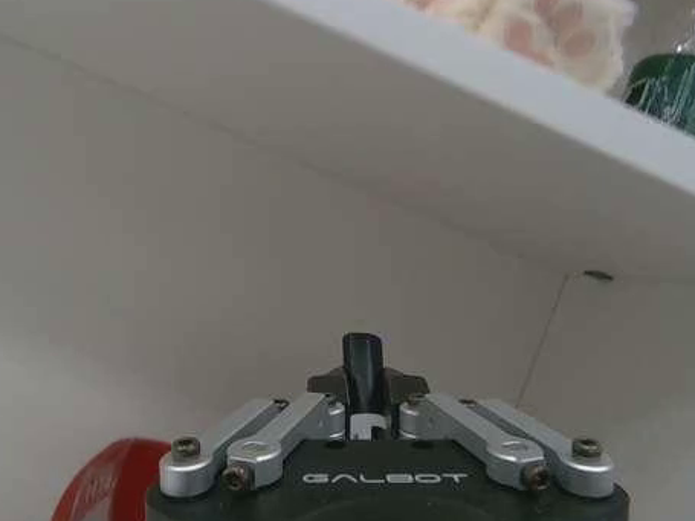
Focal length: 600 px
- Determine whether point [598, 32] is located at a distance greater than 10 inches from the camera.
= no
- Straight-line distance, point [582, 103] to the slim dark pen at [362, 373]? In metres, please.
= 0.12
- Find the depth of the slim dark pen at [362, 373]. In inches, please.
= 8
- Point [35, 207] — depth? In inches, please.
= 16
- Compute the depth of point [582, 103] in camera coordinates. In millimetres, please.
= 192
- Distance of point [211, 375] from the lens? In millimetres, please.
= 413
